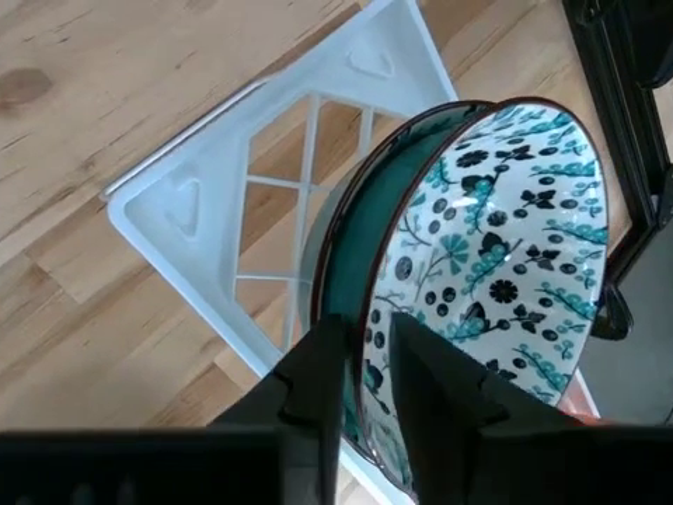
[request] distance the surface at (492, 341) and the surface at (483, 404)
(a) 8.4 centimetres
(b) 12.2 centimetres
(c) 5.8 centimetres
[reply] (b)
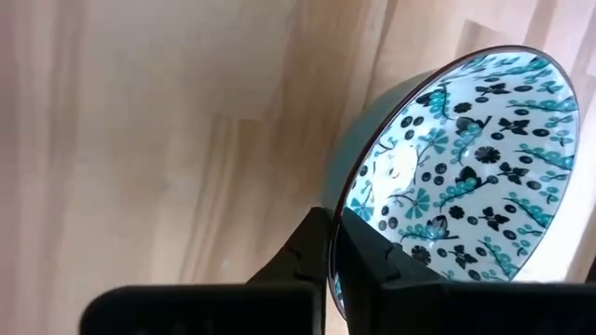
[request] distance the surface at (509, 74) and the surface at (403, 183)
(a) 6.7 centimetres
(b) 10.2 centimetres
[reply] (a)
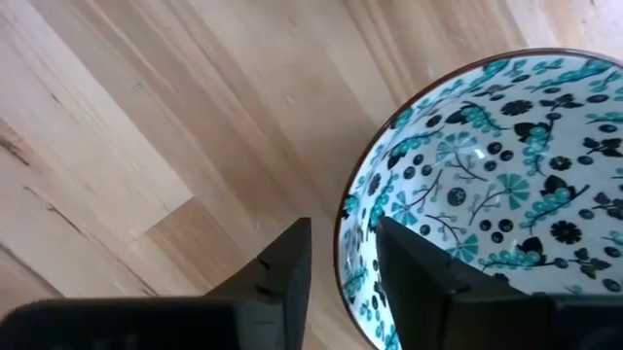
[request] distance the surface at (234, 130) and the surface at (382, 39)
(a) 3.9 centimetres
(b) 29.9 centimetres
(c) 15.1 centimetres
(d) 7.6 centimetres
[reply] (d)
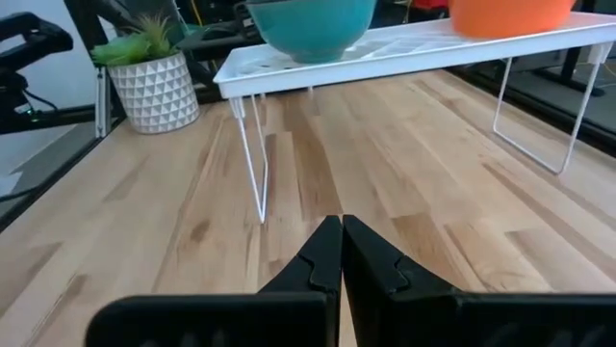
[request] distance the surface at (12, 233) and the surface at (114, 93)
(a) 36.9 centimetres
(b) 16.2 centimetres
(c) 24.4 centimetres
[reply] (a)
